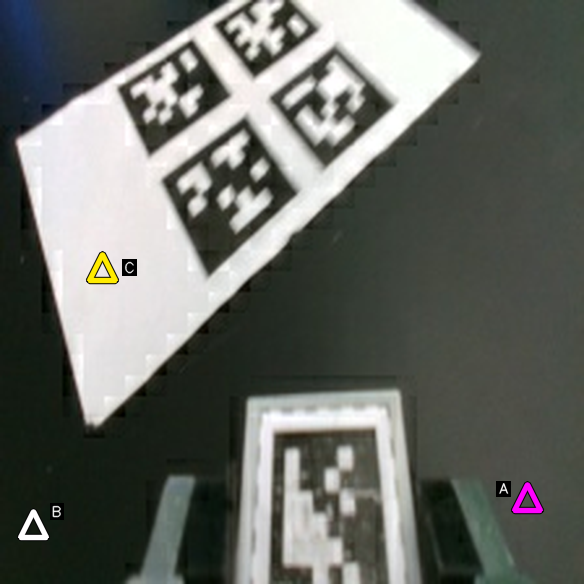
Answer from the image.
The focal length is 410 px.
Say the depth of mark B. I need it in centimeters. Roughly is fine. 13 cm
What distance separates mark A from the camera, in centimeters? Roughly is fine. 13 cm
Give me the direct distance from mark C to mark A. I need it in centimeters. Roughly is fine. 17 cm
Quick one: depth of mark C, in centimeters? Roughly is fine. 18 cm
